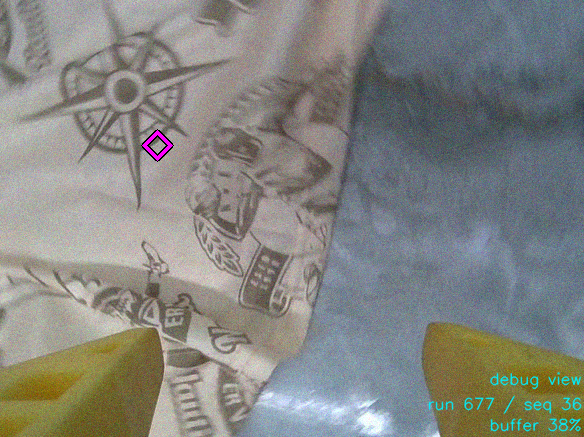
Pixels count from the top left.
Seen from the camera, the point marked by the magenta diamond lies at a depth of 219 mm.
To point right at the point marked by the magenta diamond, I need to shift 74 mm to the left and 4 mm up.
